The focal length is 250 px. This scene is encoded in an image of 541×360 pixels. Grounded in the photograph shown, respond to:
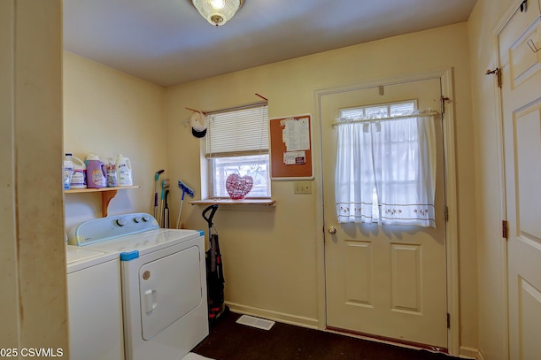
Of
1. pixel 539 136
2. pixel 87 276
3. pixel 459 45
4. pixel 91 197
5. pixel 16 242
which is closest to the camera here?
pixel 16 242

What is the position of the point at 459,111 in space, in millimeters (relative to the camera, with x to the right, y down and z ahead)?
(1313, -480, 1751)

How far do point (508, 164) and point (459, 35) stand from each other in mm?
1047

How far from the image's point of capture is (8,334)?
0.42 metres

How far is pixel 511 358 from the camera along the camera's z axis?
1255 mm

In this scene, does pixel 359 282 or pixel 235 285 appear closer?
pixel 359 282

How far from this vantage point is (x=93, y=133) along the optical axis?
2101mm

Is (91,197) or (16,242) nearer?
(16,242)

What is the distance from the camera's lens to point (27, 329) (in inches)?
17.3

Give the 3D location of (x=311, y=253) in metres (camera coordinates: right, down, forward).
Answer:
(0.35, 0.64, 2.17)

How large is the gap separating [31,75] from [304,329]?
7.79 ft

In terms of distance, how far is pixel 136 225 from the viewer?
215 centimetres

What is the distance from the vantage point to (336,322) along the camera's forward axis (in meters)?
2.10

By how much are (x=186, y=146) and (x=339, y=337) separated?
2303 millimetres

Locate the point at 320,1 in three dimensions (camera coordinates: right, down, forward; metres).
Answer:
(0.30, -1.06, 1.49)

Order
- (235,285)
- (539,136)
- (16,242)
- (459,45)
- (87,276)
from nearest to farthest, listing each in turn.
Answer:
1. (16,242)
2. (539,136)
3. (87,276)
4. (459,45)
5. (235,285)

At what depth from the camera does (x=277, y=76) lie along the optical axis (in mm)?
2276

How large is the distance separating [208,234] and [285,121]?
1.41m

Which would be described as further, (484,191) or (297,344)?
(297,344)

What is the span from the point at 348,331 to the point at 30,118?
238 centimetres

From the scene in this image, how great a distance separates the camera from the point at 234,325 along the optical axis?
226 cm

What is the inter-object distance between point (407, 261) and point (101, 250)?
7.05 ft

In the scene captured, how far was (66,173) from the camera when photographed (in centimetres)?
174
